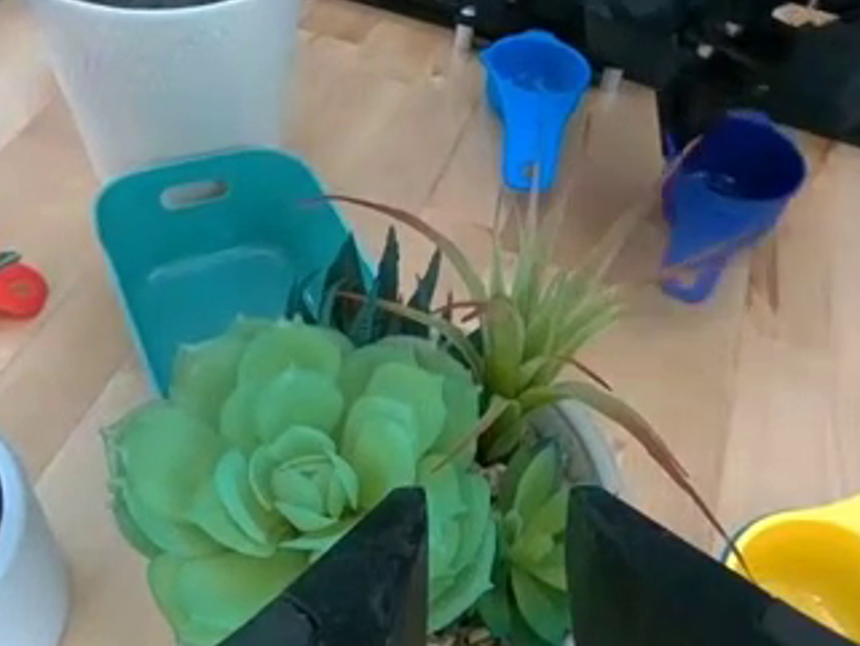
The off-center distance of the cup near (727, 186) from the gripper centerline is 16.1 centimetres right.
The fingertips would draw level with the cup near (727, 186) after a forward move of 38.2 centimetres.
